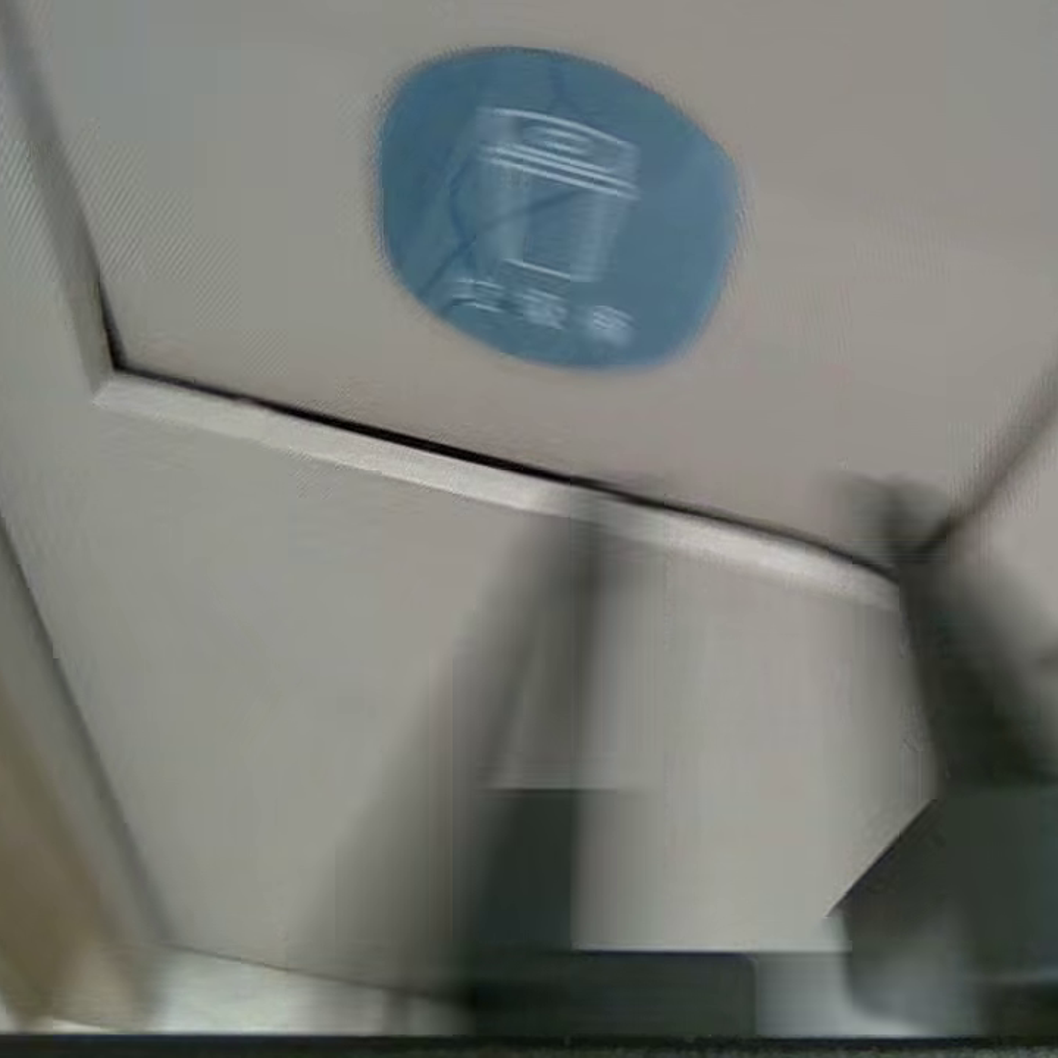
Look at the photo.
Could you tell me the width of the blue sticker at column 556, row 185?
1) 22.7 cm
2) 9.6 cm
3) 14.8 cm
2) 9.6 cm
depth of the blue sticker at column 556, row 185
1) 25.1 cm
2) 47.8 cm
1) 25.1 cm
